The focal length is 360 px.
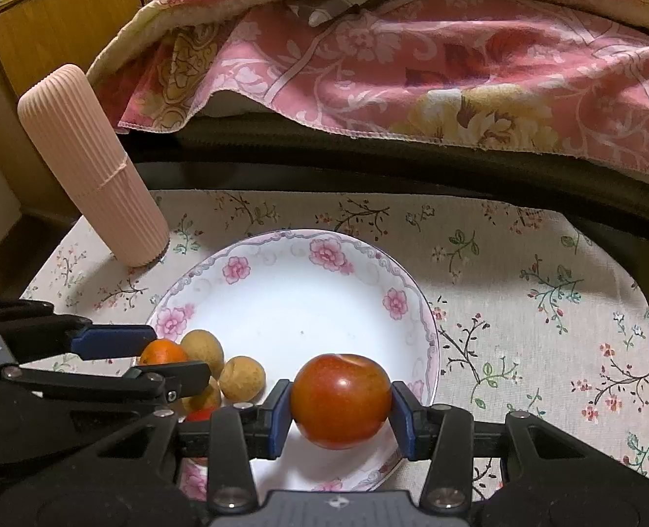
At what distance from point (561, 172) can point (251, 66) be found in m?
0.21

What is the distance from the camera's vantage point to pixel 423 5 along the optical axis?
0.581ft

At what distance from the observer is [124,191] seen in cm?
25.3

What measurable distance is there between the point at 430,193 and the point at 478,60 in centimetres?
9.4

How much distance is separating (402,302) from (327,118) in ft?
0.39

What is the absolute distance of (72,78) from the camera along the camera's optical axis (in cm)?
18.2

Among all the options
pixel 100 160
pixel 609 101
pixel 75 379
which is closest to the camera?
pixel 75 379

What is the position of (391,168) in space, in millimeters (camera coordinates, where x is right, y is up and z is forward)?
(45, 65, 238)

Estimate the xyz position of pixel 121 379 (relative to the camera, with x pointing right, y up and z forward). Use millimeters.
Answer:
(-79, -42, 119)

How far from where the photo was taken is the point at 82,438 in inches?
3.06

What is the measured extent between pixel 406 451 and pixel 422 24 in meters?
0.21

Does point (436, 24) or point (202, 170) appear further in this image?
point (202, 170)

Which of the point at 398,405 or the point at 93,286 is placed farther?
the point at 93,286

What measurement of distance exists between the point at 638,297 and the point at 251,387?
261 millimetres

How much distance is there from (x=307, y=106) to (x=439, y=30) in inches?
3.66

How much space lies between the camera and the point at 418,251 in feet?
0.82

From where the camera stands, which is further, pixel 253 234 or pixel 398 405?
pixel 253 234

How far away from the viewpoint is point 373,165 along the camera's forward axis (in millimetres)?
244

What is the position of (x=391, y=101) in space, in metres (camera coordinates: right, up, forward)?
(0.036, 0.091, 0.187)

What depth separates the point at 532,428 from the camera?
73 millimetres

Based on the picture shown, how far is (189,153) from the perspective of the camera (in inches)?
12.20

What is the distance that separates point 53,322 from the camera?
139 millimetres

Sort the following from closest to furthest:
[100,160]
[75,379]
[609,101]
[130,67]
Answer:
[75,379] < [609,101] < [100,160] < [130,67]
